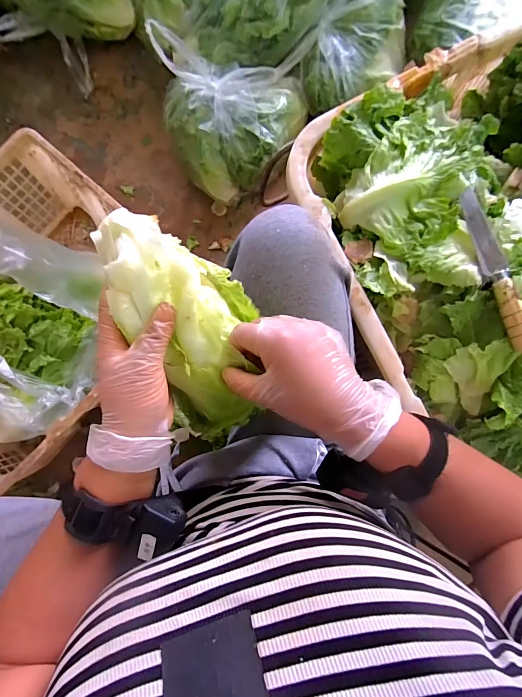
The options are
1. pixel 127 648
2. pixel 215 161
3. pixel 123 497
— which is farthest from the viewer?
pixel 215 161

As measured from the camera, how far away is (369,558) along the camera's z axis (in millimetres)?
194

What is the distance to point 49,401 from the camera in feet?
1.717

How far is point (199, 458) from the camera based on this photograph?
1.367 feet

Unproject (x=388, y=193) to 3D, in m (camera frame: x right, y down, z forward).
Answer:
(0.147, -0.175, 0.432)

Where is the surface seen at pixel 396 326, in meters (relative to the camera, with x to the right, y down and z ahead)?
(0.177, -0.025, 0.471)

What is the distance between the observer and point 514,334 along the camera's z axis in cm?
41.1

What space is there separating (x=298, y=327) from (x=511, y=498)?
212 mm

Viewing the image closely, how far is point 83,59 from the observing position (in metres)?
0.835

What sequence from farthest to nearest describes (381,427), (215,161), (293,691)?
(215,161), (381,427), (293,691)

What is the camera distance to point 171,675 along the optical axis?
16.4 centimetres

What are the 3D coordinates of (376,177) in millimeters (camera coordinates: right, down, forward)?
(137, -199, 447)

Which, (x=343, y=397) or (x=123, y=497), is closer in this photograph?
(x=343, y=397)

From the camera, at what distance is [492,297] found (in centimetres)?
43.2

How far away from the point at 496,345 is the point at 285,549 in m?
0.361

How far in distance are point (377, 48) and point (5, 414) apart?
3.189 feet

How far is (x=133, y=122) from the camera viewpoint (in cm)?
85.4

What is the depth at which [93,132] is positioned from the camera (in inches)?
33.16

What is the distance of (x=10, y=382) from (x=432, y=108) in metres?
0.686

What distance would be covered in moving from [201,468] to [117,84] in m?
0.890

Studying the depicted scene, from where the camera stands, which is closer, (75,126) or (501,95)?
(501,95)

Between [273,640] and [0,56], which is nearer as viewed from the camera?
[273,640]

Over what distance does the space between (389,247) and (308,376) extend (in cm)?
25.9
